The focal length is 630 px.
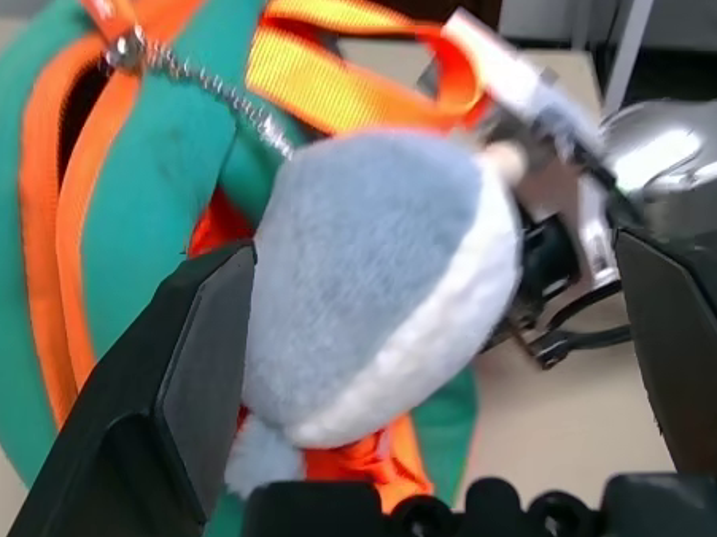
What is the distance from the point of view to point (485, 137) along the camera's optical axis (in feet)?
0.61

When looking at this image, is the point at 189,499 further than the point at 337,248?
No

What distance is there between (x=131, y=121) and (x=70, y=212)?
2.5 centimetres

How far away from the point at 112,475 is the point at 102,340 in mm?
67

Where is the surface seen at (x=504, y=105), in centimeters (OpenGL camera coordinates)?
(4.3, 4.7, -17.8)

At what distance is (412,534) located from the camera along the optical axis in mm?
65

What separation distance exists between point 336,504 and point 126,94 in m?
0.12

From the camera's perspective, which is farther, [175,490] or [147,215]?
[147,215]

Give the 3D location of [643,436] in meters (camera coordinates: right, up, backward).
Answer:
(0.161, -0.095, -0.352)

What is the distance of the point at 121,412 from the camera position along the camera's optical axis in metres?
0.08

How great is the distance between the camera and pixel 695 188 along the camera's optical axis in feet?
0.80

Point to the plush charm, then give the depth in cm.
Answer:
[374, 278], 13.6 cm

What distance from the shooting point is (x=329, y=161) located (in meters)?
0.14

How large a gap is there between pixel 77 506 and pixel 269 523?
0.02 metres

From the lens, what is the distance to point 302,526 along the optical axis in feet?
0.21

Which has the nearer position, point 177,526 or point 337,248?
point 177,526

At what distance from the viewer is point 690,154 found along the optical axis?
246 mm

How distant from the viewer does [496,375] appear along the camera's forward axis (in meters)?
0.38
